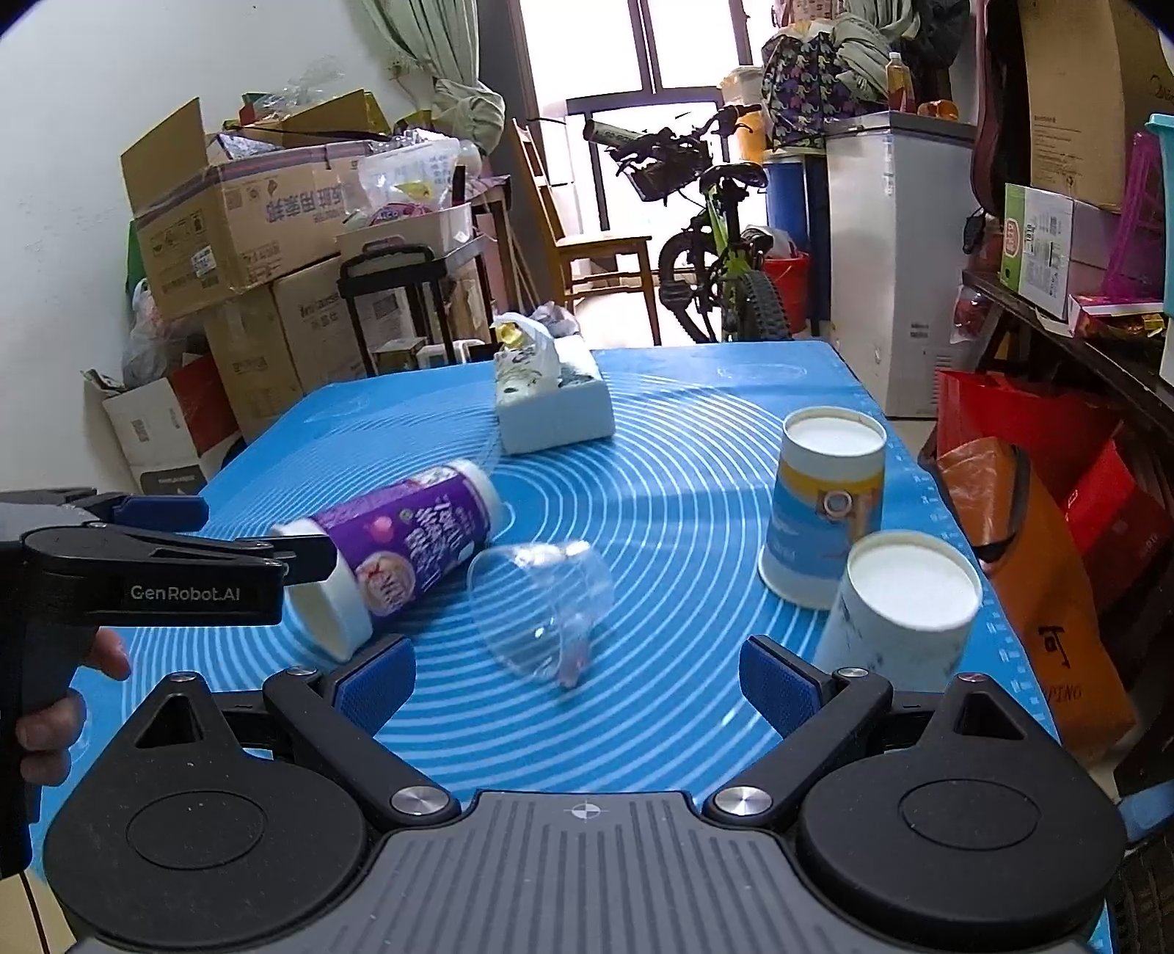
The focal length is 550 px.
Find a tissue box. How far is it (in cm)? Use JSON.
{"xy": [536, 419], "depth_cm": 42.0}
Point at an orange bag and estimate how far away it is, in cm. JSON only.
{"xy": [1012, 525], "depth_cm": 49.2}
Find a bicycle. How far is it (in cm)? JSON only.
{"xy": [662, 164], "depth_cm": 126.6}
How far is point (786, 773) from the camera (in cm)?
6.3
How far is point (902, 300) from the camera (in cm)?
113.6
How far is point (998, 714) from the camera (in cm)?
6.9
